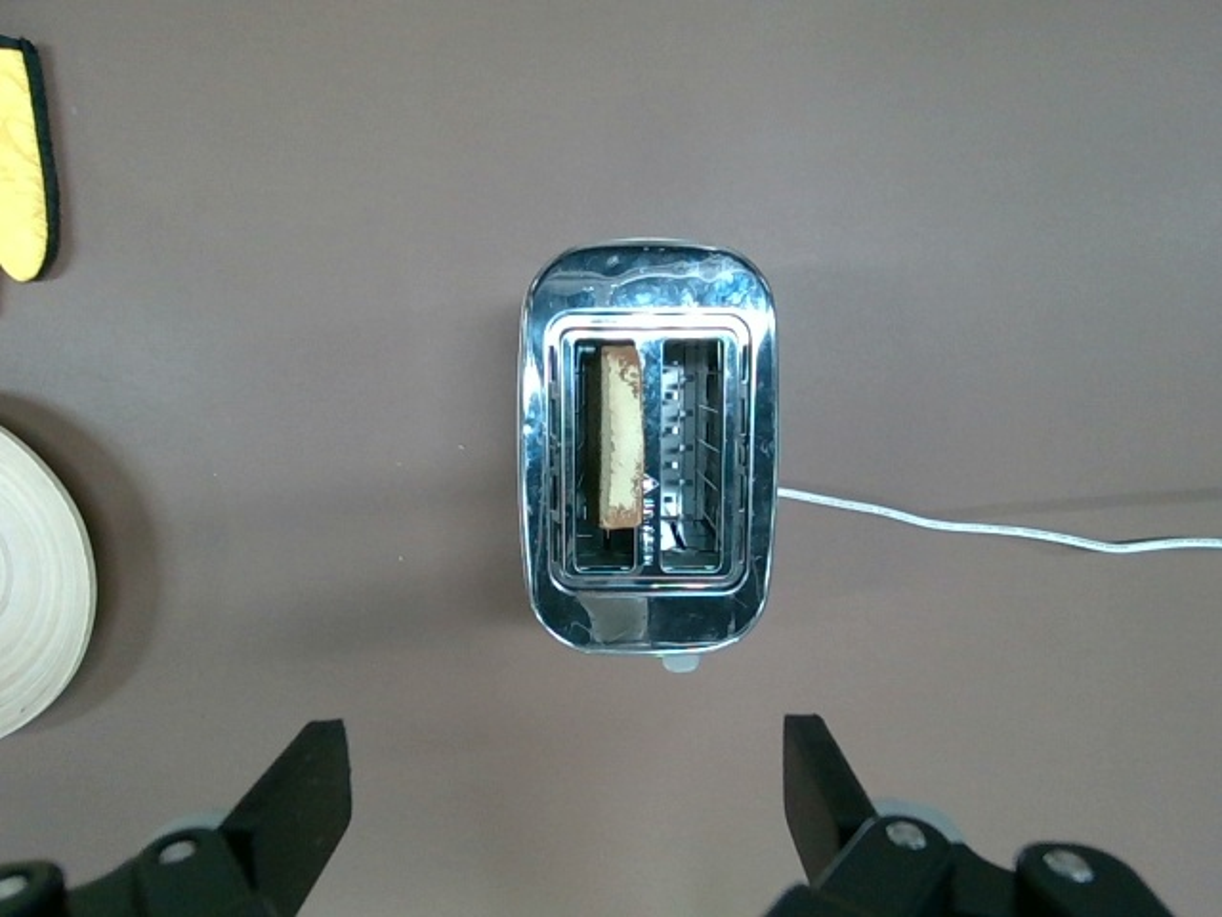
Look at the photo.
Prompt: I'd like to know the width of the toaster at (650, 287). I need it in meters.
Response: 0.154 meters

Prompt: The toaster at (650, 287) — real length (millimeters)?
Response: 247 millimeters

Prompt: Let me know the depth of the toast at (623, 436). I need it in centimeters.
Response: 42.3 centimeters

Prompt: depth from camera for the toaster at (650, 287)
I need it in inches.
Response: 16.6 inches

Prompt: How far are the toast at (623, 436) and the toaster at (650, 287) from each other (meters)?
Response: 0.086 meters

